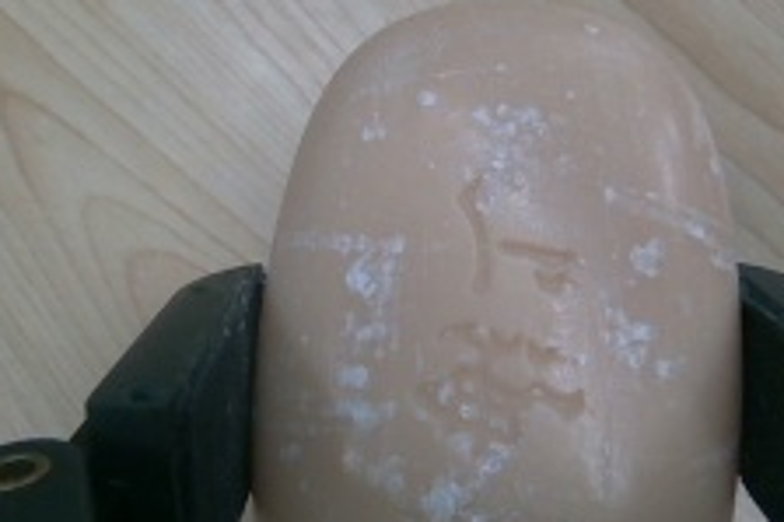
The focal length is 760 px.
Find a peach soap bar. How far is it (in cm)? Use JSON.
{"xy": [498, 369], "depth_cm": 6.8}
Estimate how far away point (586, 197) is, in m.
0.07
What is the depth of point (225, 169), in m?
0.15
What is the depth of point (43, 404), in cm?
13.8
